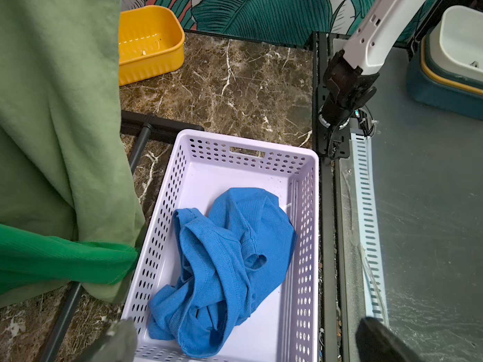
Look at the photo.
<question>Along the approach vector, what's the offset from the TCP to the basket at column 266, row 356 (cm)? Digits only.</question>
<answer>15.6</answer>
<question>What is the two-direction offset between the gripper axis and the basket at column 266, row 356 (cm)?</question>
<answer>right by 3.6, down by 28.6</answer>
